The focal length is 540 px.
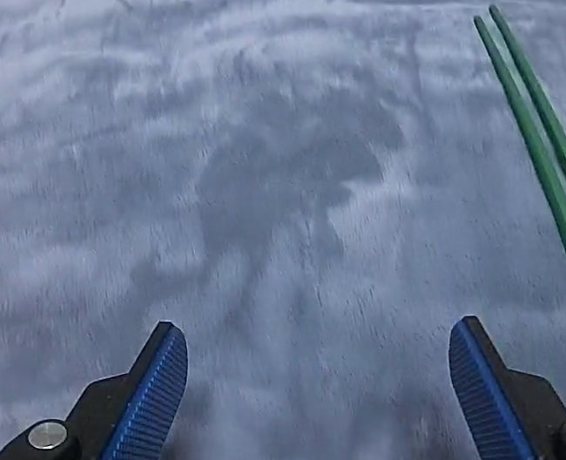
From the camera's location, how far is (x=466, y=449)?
14.2 centimetres

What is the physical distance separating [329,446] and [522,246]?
0.322 ft

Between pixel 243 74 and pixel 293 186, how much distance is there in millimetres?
63

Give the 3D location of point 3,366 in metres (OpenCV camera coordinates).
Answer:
(-0.090, 0.045, 0.151)

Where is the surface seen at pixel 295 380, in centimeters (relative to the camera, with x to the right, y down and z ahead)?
(0.3, 4.4, 15.4)

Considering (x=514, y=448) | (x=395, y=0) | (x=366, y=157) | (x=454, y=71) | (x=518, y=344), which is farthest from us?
(x=395, y=0)

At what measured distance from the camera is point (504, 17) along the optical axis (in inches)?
10.06

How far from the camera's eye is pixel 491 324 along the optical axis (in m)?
0.163

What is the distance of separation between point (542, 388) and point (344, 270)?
9.0 centimetres

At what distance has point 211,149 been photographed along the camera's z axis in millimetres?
197

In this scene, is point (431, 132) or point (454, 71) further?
point (454, 71)

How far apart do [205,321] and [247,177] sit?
0.056 m

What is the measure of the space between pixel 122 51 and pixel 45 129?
0.183ft

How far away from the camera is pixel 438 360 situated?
0.157m

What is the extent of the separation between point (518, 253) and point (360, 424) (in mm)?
83

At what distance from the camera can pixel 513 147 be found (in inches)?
8.07

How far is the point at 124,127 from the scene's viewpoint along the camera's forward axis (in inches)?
7.93

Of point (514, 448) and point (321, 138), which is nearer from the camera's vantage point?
point (514, 448)

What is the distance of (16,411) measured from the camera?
0.145 meters

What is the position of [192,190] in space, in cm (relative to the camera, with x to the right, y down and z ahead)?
(-3.2, -1.4, 18.7)

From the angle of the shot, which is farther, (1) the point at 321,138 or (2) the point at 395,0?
(2) the point at 395,0

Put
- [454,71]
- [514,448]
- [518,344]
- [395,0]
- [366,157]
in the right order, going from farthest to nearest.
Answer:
[395,0], [454,71], [366,157], [518,344], [514,448]

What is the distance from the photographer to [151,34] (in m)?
0.237
